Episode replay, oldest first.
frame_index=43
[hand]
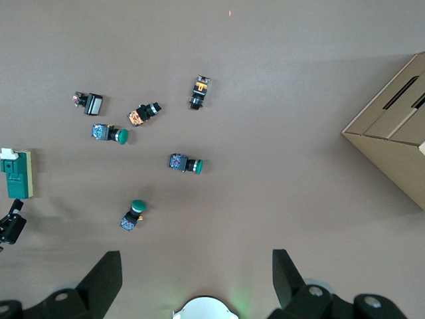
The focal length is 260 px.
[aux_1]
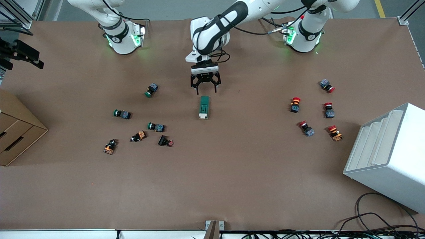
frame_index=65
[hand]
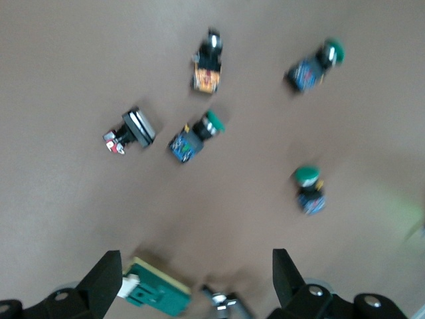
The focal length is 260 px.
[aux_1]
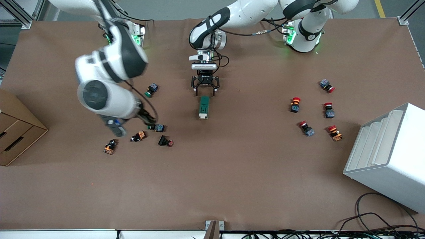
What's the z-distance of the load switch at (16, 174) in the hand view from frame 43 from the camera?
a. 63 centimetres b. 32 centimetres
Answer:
a. 63 centimetres
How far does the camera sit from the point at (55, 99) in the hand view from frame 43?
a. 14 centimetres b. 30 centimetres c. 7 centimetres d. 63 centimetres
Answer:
d. 63 centimetres
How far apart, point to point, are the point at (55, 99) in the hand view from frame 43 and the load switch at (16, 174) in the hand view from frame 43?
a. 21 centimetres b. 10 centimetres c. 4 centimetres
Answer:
a. 21 centimetres
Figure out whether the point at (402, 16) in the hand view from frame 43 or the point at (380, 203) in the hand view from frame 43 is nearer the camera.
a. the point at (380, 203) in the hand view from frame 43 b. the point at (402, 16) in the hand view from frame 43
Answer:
b. the point at (402, 16) in the hand view from frame 43
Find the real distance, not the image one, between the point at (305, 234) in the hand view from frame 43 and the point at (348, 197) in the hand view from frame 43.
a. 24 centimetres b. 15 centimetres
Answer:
b. 15 centimetres
